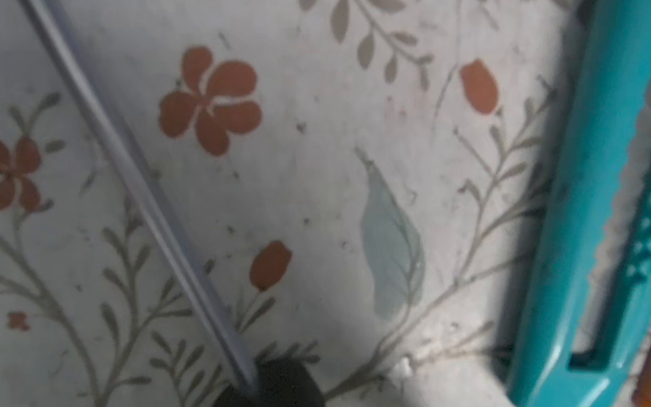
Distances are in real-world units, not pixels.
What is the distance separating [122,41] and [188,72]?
1.1 centimetres

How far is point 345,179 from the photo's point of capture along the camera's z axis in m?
0.086

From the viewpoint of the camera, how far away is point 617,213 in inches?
3.45

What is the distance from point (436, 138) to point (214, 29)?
0.043 metres

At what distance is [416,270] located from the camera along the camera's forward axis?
3.59 inches

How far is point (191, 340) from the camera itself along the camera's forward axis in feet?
0.287

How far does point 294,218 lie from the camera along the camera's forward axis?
8.6cm

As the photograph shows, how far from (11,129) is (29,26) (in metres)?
0.016

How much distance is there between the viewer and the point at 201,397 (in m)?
0.090

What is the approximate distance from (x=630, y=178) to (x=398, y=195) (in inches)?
1.69

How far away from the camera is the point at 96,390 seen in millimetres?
86

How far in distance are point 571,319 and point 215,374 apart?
68 millimetres

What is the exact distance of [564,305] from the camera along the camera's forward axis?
0.277 ft

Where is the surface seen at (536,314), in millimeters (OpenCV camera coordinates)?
(40, 20, 87)

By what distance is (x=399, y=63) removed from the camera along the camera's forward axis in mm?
84

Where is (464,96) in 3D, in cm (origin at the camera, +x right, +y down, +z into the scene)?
(2.5, -1.8, 8.6)

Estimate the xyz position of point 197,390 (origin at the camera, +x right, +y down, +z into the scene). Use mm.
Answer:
(-25, 35, 89)

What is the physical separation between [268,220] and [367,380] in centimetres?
3.8
